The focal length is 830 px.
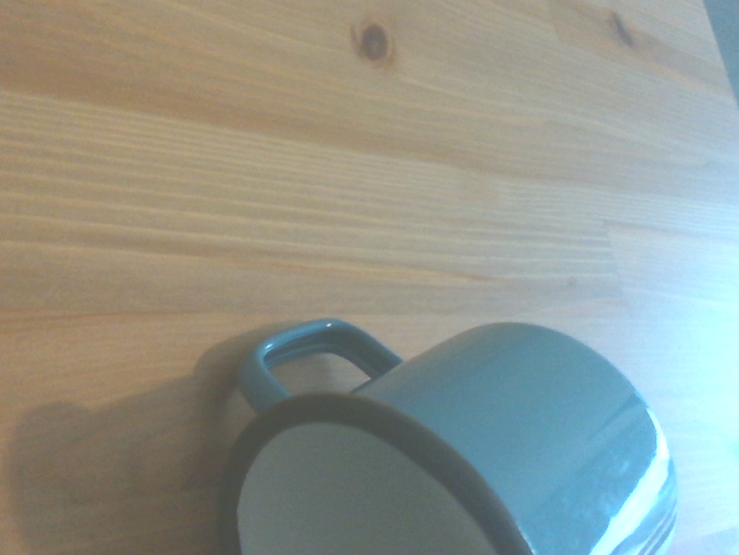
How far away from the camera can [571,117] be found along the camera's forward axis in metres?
0.389

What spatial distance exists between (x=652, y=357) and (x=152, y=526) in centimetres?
24.1

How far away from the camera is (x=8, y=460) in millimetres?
184

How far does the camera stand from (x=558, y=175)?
36.5 cm

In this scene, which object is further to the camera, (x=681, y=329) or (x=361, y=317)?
(x=681, y=329)

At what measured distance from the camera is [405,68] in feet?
1.056

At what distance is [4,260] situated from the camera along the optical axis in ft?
0.650

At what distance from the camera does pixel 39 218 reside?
207 mm

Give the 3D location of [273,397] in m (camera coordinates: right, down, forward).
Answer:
(-0.024, 0.030, 0.208)

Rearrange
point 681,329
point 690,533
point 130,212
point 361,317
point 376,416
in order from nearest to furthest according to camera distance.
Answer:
point 376,416 → point 130,212 → point 361,317 → point 690,533 → point 681,329

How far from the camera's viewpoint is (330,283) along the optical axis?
260 mm

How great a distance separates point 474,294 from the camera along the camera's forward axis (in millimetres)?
302

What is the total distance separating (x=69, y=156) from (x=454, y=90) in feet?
0.557

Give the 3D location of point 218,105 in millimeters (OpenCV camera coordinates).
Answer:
(-46, -53, 256)

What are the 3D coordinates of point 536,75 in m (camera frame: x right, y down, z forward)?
(0.076, -0.093, 0.382)

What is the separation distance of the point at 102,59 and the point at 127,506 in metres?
0.122

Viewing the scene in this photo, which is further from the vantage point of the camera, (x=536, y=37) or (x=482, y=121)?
(x=536, y=37)

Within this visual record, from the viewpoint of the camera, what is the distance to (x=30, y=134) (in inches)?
8.40

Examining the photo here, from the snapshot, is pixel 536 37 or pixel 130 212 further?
pixel 536 37

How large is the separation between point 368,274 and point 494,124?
0.112m

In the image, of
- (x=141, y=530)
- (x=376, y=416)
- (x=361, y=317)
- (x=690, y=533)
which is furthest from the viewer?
(x=690, y=533)

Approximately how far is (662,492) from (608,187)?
218 millimetres

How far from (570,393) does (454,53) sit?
7.65 inches
